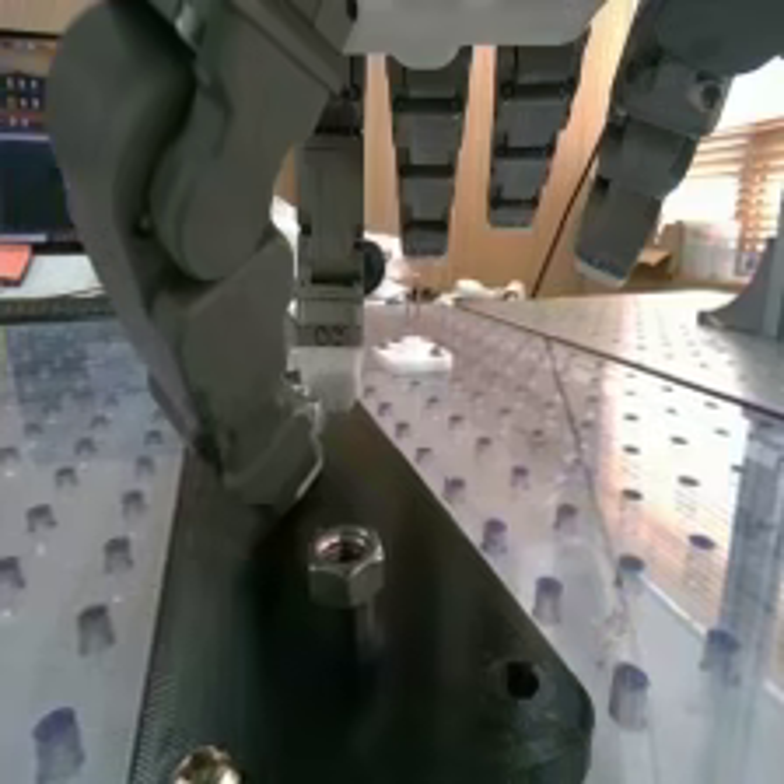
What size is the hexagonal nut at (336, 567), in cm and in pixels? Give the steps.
True size ≈ 1.3 cm
Endpoints: (309, 567), (383, 567)
Apparent size = 383 − 309 = 74 px
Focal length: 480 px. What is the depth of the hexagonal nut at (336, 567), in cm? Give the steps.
Distance = focal length × true size ÷ apparent size = 480 × 1.3 ÷ 74 = 8.4 cm
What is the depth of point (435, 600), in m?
0.098
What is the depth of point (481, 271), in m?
3.095
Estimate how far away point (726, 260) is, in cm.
263.9
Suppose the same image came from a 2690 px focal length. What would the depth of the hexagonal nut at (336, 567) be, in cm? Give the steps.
Distance = focal length × true size ÷ apparent size = 2690 × 1.3 ÷ 74 = 47.3 cm
